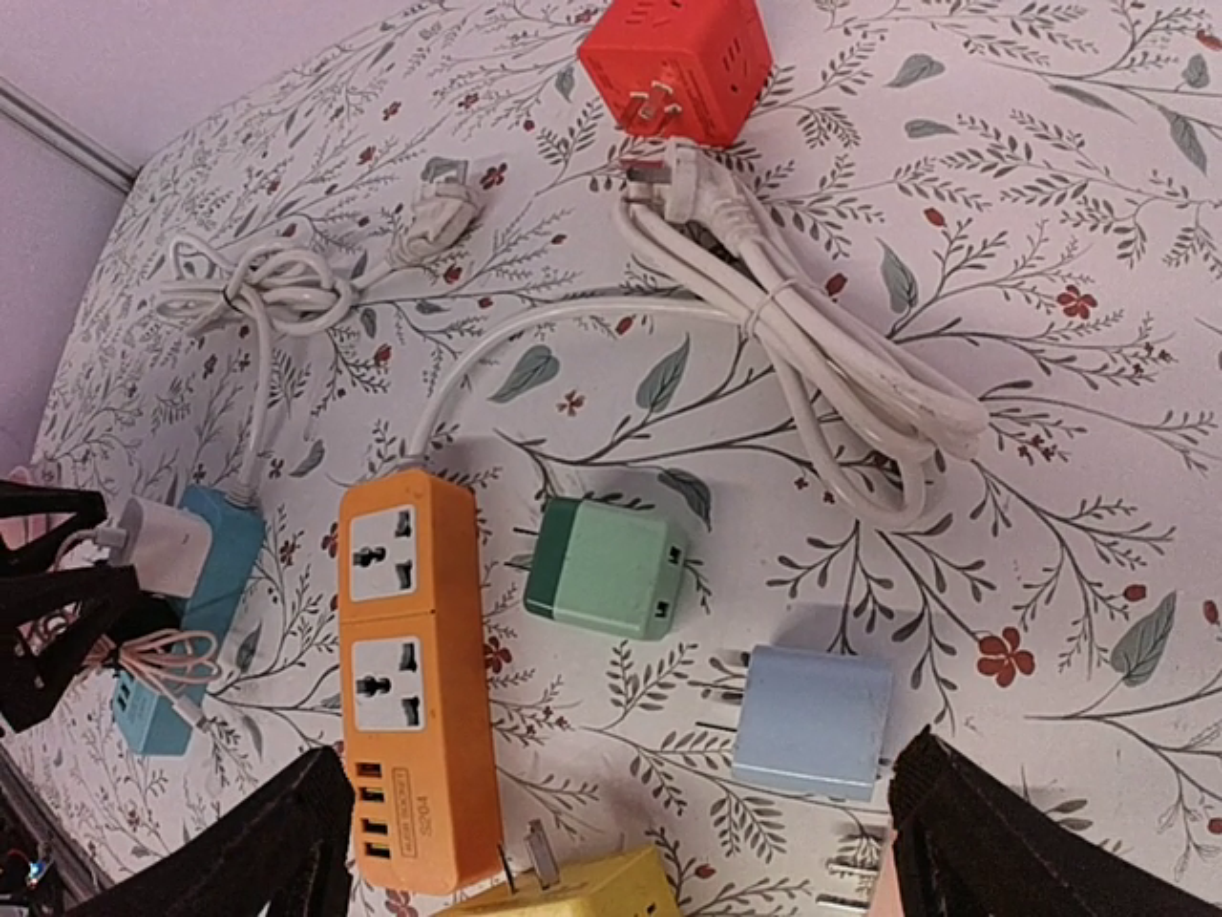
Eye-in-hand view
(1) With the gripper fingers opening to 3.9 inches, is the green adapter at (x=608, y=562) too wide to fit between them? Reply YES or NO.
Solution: NO.
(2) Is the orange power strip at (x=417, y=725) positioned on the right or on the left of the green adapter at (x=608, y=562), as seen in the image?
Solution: left
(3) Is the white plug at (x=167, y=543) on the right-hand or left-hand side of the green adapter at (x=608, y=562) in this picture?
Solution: left
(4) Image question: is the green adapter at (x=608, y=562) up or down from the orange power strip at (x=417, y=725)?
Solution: up
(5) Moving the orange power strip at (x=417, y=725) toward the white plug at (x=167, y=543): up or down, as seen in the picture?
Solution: up
